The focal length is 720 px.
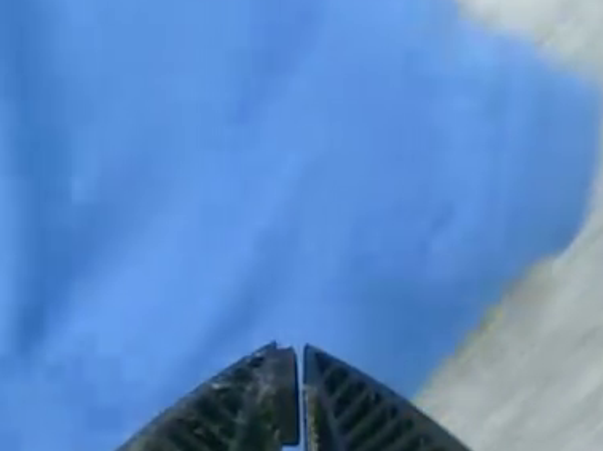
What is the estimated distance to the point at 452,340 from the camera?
201 millimetres

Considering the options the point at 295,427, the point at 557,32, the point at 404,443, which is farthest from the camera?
the point at 557,32

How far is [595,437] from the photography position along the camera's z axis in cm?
21.5

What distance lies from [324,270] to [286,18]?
6.4 cm

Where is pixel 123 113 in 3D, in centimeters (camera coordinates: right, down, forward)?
(-4.2, -2.6, 17.5)

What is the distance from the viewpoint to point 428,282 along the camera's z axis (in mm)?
197

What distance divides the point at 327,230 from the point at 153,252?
4.4cm

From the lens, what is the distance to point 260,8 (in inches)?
7.06

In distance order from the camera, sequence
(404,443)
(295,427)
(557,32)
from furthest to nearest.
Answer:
1. (557,32)
2. (295,427)
3. (404,443)

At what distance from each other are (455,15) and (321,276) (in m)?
0.076

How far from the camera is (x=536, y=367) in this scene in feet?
0.680

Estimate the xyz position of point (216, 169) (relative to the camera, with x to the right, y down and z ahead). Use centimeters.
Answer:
(-2.1, -1.4, 18.1)

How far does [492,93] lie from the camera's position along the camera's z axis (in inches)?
7.66

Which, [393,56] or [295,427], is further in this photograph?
[393,56]

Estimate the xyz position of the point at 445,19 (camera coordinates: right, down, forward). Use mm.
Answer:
(37, -53, 190)

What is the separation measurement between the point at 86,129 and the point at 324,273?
0.068 metres

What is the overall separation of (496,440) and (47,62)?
0.157 m

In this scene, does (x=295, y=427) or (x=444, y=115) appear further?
(x=444, y=115)

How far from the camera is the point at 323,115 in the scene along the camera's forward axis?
18.5 centimetres

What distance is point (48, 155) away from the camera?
0.173 m

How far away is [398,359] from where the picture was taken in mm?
198

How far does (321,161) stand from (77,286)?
0.220 feet

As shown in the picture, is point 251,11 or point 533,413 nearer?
point 251,11
